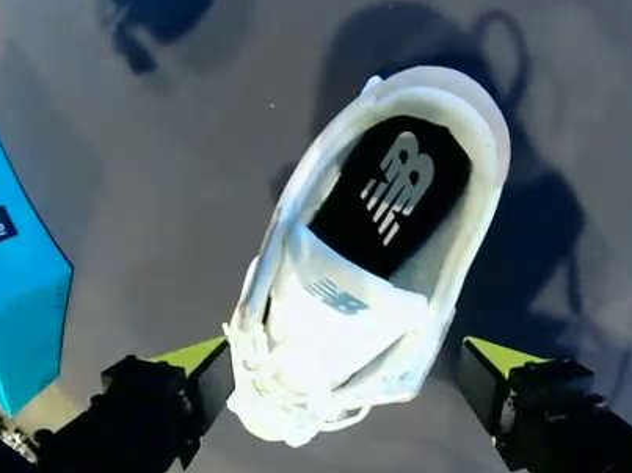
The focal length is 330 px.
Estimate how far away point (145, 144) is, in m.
0.238
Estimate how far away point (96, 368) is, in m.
0.324
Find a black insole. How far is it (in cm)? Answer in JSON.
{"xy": [405, 174], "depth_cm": 17.4}
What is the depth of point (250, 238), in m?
0.241
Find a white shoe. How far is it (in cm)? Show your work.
Pixel: (342, 318)
Edge pixels: (272, 219), (458, 295)
Size in the image = √((458 - 272)² + (295 - 219)²) = 201 px
Actual size ≈ 8.6 cm
Depth = focal length · actual size / size in the image = 330 · 8.6 / 201 = 14.1 cm
